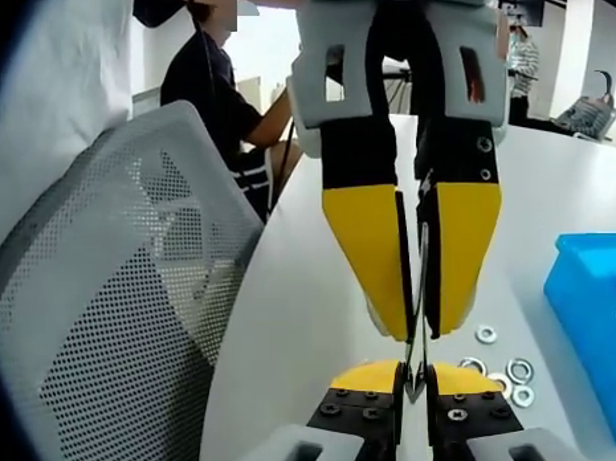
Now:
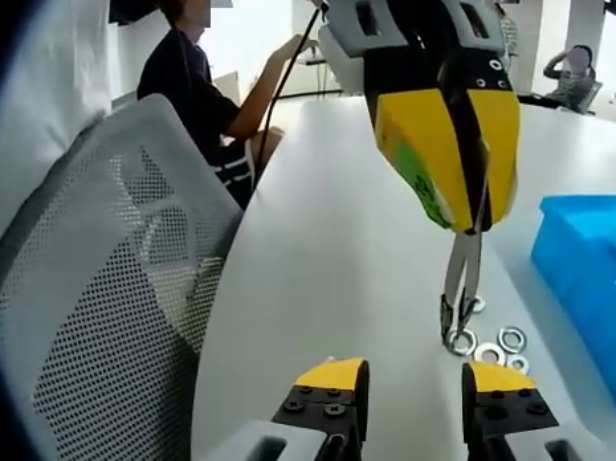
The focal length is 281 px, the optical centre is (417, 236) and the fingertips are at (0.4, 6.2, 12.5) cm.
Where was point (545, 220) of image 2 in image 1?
[559, 257]
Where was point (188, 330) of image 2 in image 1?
[201, 333]
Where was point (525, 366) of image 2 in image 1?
[530, 396]
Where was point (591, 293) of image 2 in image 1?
[598, 329]
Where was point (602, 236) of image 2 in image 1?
[612, 274]
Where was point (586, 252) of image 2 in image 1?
[596, 289]
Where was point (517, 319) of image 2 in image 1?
[526, 352]
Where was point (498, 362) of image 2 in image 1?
[505, 391]
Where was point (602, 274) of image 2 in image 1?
[609, 311]
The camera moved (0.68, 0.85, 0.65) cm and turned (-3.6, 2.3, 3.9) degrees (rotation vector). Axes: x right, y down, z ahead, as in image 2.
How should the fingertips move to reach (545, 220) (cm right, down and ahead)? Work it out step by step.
In image 1: (559, 257)
Lens distortion: too large to triangulate
Depth by eye ≈ 19.1 cm
Right of the camera ≈ 9.4 cm
Down from the camera ≈ -1.2 cm
Offset = (right, down, depth) - fingertips = (9.4, -1.2, 19.1) - (0.4, 6.2, 12.5) = (9.0, -7.4, 6.6) cm
Between the fingers? no
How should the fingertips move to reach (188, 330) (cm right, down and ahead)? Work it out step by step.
In image 1: (201, 333)
Lens distortion: too large to triangulate
Depth by eye ≈ 15.0 cm
Right of the camera ≈ -17.3 cm
Down from the camera ≈ 7.1 cm
Offset = (right, down, depth) - fingertips = (-17.3, 7.1, 15.0) - (0.4, 6.2, 12.5) = (-17.7, 0.9, 2.5) cm
Between the fingers? no
